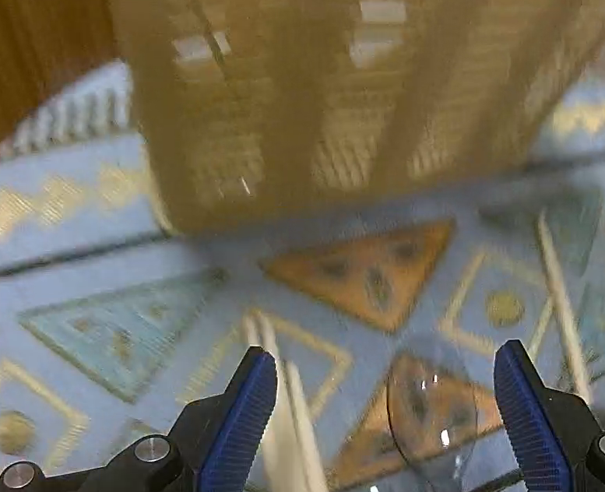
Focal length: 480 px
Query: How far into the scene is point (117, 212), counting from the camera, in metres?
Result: Depth: 0.192m.
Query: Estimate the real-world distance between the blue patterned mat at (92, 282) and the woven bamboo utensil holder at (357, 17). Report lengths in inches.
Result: 5.4in
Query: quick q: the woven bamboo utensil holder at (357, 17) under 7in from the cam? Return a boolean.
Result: True
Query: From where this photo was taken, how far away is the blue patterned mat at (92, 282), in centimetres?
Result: I'd estimate 17.7cm.
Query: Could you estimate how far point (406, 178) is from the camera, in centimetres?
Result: Its depth is about 19.7cm.
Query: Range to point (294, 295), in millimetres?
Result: Its depth is about 183mm.
